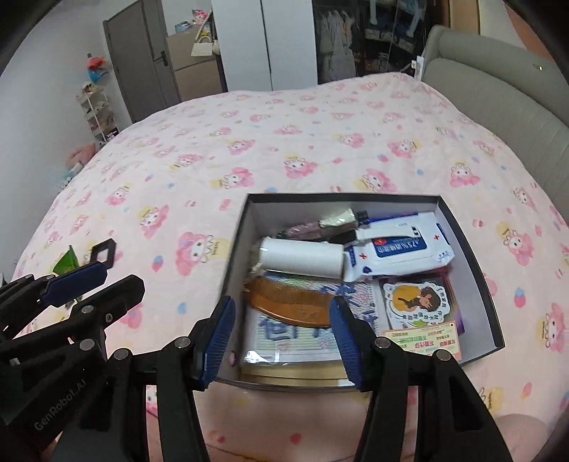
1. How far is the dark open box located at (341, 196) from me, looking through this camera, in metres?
0.278 metres
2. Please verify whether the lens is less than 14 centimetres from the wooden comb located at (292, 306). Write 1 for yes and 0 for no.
0
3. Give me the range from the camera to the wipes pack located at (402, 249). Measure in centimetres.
24.8 centimetres
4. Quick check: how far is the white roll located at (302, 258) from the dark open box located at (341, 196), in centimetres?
10.0 centimetres
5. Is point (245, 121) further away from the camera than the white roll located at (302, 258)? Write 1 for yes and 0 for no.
1
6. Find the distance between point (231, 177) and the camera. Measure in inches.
18.2 inches
